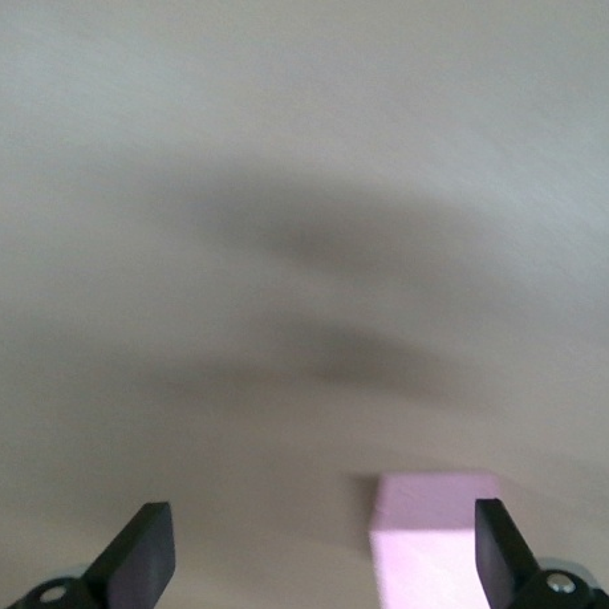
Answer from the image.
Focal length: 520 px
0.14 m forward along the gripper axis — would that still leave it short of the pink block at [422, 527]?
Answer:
no
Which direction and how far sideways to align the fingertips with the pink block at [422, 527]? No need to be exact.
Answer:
Seen from the wrist camera, the pink block at [422, 527] is offset from the fingertips by 4 cm right.
